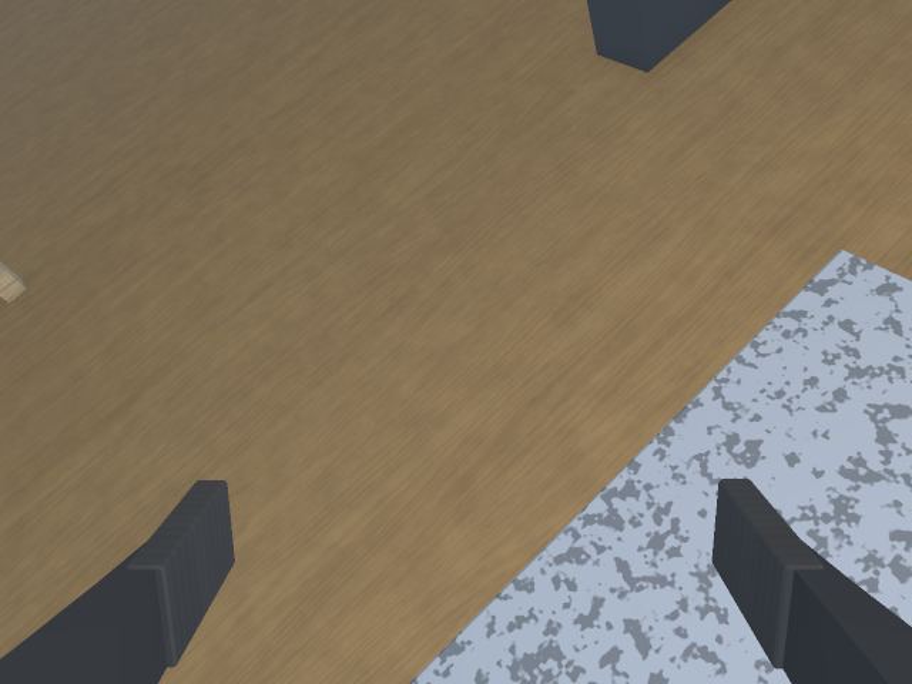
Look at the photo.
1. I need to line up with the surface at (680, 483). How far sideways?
Right by 12.6 cm
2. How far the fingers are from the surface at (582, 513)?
30.4 cm
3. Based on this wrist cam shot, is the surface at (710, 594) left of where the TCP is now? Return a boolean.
False
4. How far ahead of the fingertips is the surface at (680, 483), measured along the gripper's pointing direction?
26.1 cm
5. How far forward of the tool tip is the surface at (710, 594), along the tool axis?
20.9 cm
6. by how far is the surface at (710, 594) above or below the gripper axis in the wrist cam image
Down by 15.6 cm
